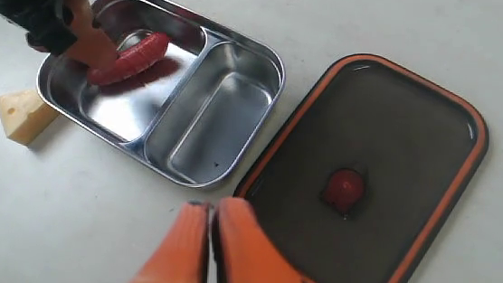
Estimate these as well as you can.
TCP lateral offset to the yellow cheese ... left by 188 mm
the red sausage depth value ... 459 mm
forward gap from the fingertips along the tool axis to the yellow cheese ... 325 mm
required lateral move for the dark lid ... right
